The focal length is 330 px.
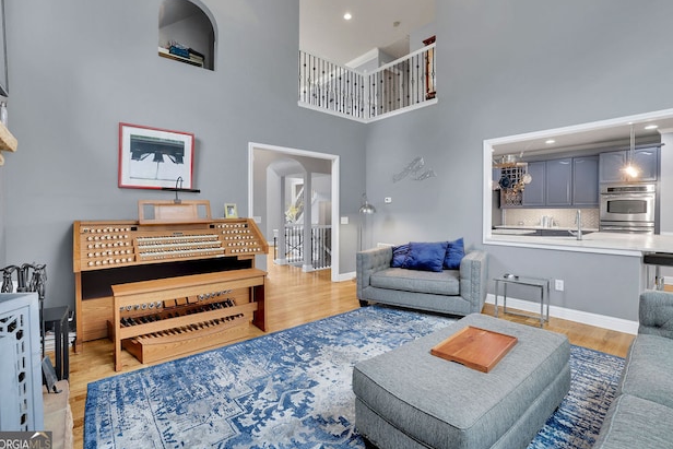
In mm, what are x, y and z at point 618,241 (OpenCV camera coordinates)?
(3067, 188, 3605)

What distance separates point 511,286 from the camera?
160 inches

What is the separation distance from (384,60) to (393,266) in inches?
205

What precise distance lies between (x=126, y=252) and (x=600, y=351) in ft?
13.5

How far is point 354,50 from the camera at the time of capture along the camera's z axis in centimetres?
726

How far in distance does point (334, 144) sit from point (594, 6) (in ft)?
11.1

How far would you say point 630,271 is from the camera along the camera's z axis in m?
3.24

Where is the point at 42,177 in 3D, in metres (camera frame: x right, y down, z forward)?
(-2.61, -0.42, 2.87)

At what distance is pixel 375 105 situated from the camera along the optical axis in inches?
228

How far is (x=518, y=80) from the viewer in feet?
12.8

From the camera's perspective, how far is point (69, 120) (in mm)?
2965

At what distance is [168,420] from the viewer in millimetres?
1874

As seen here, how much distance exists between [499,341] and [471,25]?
164 inches

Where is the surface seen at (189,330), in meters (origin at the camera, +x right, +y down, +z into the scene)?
(-1.30, 0.93, 2.88)

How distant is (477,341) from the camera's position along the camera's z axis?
6.19 feet

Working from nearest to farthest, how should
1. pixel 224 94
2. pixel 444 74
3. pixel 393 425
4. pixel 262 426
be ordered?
1. pixel 393 425
2. pixel 262 426
3. pixel 224 94
4. pixel 444 74

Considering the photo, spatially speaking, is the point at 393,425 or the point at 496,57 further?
the point at 496,57

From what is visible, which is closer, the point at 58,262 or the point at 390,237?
the point at 58,262

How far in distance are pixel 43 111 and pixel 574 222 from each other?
836 cm

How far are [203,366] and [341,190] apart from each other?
3.48 m

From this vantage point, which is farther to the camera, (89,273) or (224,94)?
(224,94)

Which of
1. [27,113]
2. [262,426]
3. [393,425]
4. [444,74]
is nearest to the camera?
[393,425]

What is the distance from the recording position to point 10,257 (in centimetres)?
277
